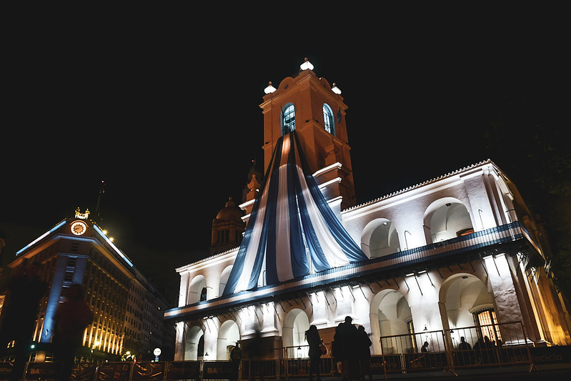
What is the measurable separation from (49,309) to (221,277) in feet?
107

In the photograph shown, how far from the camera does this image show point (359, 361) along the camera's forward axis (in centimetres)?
1089

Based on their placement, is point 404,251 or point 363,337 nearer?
point 363,337

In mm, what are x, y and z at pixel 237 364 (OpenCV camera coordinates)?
(-1777, 6445, 14891)

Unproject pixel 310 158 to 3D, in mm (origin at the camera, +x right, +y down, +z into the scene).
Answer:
(2018, -2595, 32375)

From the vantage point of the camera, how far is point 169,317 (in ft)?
106

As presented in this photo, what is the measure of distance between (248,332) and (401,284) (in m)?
11.2

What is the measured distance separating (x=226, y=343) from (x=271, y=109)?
21.1m

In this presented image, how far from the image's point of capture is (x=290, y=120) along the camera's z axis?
3672 cm

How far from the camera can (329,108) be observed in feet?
124

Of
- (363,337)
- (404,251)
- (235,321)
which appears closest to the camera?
(363,337)

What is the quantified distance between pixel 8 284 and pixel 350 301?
759 inches

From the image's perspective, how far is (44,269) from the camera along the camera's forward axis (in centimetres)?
5834

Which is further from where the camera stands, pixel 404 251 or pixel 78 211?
pixel 78 211

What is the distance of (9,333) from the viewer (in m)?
7.00

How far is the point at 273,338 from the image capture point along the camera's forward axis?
2572cm

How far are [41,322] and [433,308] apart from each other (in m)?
50.8

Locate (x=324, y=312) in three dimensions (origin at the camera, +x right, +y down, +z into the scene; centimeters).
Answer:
(241, 748, 2456)

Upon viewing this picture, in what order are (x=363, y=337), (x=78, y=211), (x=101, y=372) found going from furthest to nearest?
(x=78, y=211) > (x=101, y=372) > (x=363, y=337)

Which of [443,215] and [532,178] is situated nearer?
[532,178]

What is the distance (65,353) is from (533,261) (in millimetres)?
21237

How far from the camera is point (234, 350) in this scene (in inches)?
586

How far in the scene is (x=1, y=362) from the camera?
1468 cm
